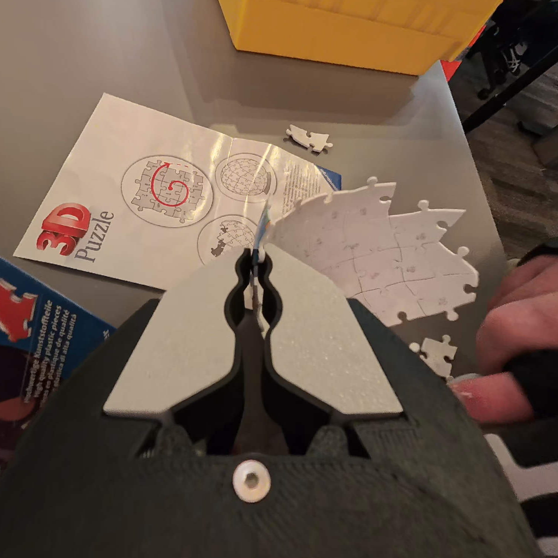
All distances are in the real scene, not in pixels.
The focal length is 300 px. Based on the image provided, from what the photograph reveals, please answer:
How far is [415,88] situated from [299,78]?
0.173m

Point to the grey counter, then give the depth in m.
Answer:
(49, 48), 0.219 m

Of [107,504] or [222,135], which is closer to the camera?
[107,504]

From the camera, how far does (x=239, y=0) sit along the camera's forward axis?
0.266 meters

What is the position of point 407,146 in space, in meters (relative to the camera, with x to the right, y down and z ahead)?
(0.136, -0.146, 0.340)

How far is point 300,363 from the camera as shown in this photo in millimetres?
75

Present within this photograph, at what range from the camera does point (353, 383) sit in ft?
0.233

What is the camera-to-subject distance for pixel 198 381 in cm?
6.8

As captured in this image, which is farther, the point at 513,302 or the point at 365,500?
the point at 513,302

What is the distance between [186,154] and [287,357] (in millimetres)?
208

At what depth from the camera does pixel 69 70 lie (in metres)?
0.218

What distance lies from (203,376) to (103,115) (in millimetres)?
237

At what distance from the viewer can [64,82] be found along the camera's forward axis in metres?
0.213

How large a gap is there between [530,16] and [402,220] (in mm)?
2463

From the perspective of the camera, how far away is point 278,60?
1.047 feet

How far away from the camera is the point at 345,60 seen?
1.147ft

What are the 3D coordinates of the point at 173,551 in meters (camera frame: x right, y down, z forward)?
(-0.015, 0.038, 0.042)
